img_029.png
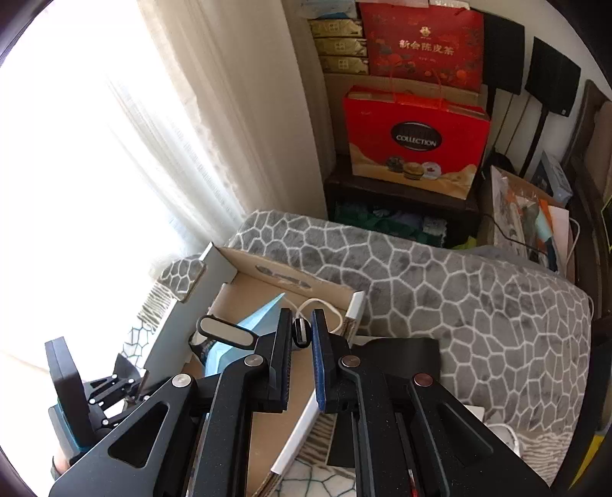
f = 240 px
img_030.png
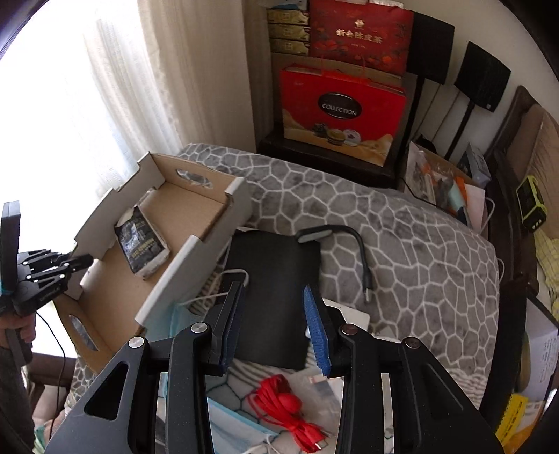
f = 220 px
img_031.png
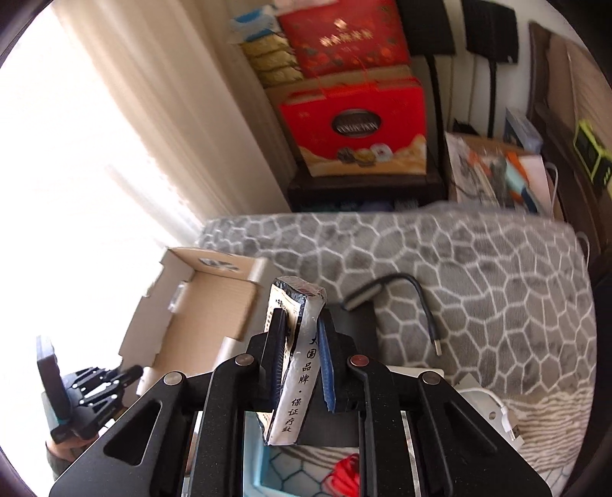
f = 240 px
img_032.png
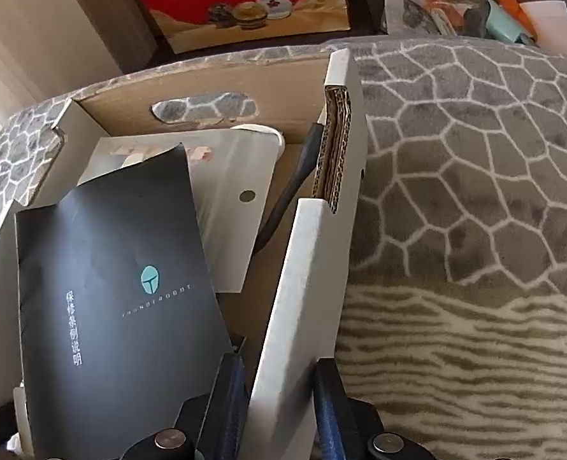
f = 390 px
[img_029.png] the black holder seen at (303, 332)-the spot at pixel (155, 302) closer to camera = The black holder seen at (303, 332).
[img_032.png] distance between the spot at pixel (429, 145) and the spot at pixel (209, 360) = 172mm.
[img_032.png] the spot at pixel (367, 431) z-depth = 79mm.
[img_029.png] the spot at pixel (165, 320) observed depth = 222mm.
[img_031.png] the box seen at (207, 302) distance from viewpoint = 295mm.
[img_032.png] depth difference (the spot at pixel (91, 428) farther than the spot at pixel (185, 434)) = 52mm.
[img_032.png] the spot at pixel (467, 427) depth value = 141mm.
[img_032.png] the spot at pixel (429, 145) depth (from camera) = 219mm.
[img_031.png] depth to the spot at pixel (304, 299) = 106mm.
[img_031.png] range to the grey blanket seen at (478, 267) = 197mm.
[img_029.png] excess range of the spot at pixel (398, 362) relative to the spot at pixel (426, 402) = 151mm.
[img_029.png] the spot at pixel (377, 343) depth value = 216mm.
